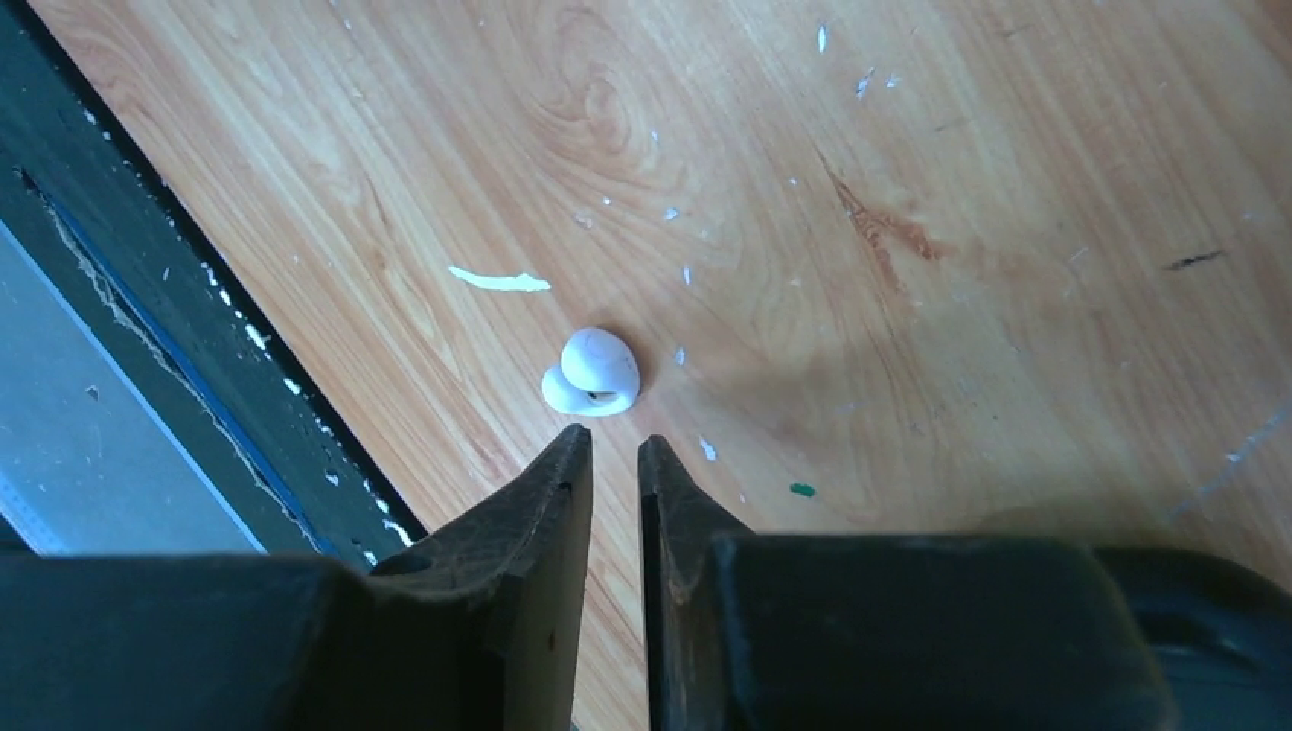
### Depth to the pale scrap, please. Round it.
7 inches.

### What's the grasp width for the white earbud? Round it.
I'd put it at 1 inch.

### Camera-to-black rail range? Round it.
Looks like 11 inches.

### Any idea how far the black rail near (x=169, y=351) is from the pale scrap near (x=500, y=280)? Round it.
~8 inches

